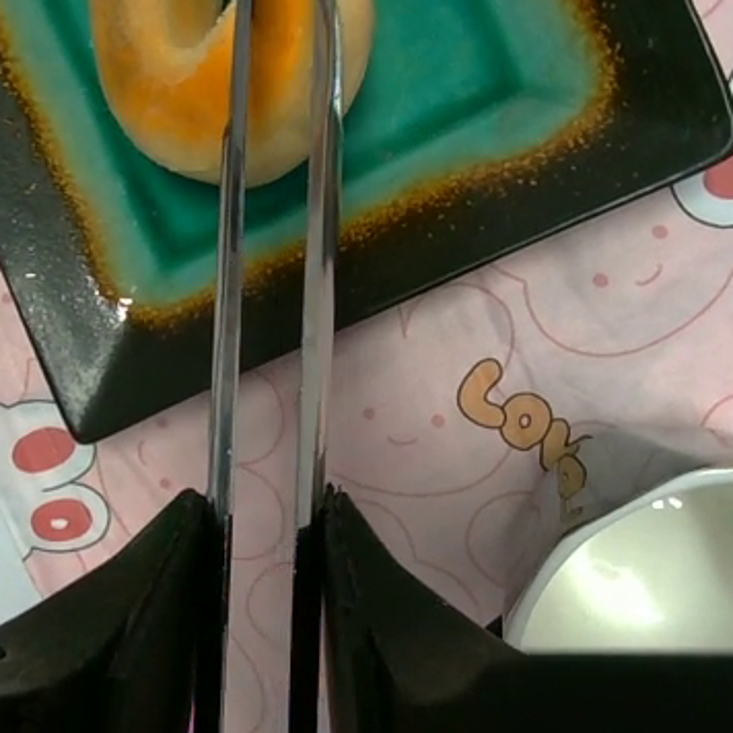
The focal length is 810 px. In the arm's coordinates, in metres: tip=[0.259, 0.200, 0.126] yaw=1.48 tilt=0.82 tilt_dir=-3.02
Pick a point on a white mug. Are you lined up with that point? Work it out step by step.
White mug: pixel (711, 583)
Where the gripper would land, going straight down: (354, 443)
Offset right in the image ≈ 0.106 m
Offset up in the image ≈ -0.037 m
Image right, in the arm's axes = (cos(yaw), sin(yaw)) = (cos(1.48), sin(1.48)) = (0.091, 0.996)
Image up, in the arm's axes = (-sin(yaw), cos(yaw)) = (-0.996, 0.091)
Move = offset right × image right + offset up × image up = 0.106 × (0.091, 0.996) + (-0.037) × (-0.996, 0.091) = (0.046, 0.102) m
New position = tip + move = (0.259, 0.200) + (0.046, 0.102) = (0.305, 0.302) m
Length of the move = √(0.046² + 0.102²) = 0.112 m
Lined up (within 0.02 m)? 0.112 ≥ 0.02, so no
